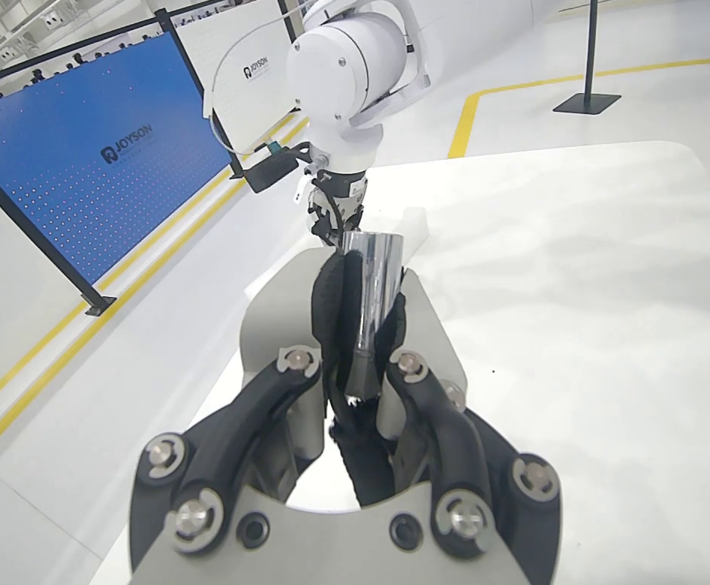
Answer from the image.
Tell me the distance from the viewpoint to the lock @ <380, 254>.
About 10 centimetres.
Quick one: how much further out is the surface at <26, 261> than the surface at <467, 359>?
About 124 centimetres.
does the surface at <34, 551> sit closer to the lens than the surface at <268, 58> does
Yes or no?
Yes.
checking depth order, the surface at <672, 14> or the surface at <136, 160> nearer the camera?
The surface at <136, 160>.
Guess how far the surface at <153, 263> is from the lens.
About 211 centimetres.
